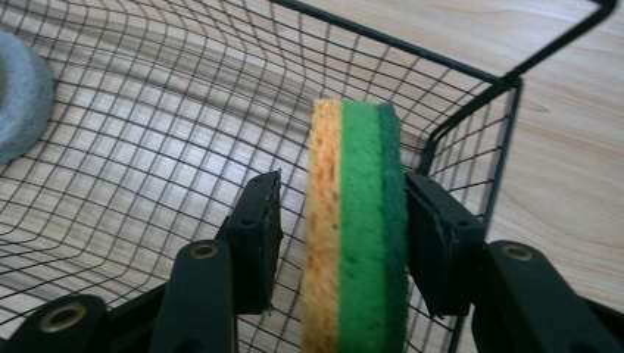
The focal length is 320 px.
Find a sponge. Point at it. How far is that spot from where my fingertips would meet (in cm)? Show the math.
Where the fingertips would meet: at (336, 194), depth ≈ 11.2 cm
Sponge: at (27, 84), depth ≈ 17.3 cm
Ahead = object depth - fingertip depth = 17.3 - 11.2 = 6.1 cm
Right of the fingertips ≈ -16.4 cm
Down from the fingertips ≈ -5.7 cm
Total distance = √(ahead² + right² + down²) = √(6.1² + (-16.4)² + (-5.7)²) = 18.4 cm
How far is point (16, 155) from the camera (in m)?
0.180
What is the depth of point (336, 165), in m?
0.083
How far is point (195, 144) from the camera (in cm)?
18.8
